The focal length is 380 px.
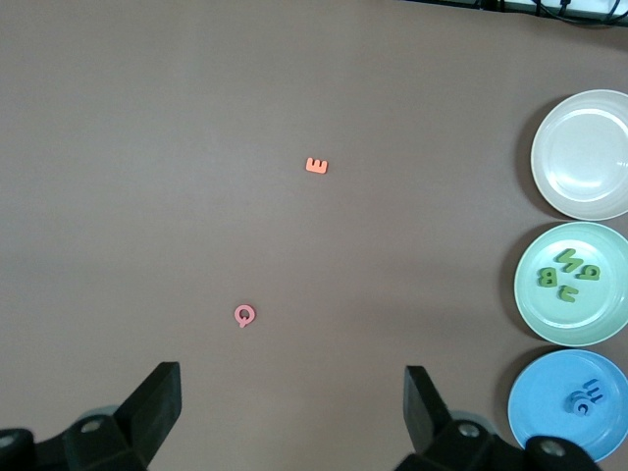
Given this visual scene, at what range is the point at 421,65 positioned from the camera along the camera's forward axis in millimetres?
599

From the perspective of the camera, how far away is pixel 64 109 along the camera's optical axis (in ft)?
2.03

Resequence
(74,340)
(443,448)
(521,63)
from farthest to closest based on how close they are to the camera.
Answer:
(74,340)
(521,63)
(443,448)

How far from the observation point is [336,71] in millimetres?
603

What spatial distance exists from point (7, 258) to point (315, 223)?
52.6 centimetres

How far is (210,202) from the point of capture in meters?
0.62

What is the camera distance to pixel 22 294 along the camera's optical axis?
643 millimetres

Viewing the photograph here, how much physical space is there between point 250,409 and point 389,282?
0.32 metres

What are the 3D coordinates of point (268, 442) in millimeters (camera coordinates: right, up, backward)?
(-84, -348, -649)

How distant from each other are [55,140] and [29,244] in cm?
18.1

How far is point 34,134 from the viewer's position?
2.043 feet

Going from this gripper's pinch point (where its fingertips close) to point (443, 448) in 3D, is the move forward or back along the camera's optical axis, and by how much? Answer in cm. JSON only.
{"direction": "back", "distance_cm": 6.8}

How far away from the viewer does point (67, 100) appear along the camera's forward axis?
24.30 inches

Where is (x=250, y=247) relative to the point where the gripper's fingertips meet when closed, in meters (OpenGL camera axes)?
(-0.099, 0.049, -0.463)

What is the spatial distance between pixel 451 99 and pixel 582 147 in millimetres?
219

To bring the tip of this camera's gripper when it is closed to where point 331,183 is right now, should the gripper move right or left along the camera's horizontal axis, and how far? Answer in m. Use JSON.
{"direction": "right", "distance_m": 0.033}

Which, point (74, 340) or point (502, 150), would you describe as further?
point (74, 340)

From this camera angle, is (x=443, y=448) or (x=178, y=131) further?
(x=178, y=131)

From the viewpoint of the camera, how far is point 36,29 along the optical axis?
611 millimetres

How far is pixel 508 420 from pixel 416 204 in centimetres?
38.2

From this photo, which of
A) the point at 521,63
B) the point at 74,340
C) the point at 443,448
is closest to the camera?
the point at 443,448

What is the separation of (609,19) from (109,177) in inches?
32.51

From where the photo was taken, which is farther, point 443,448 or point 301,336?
point 301,336

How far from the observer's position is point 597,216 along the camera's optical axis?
0.59 meters

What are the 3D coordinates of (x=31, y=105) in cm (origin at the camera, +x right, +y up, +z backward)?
(-46.9, 22.1, -62.0)

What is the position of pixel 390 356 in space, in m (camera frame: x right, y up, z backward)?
(0.122, -0.195, -0.633)

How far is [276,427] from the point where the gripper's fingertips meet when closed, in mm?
551
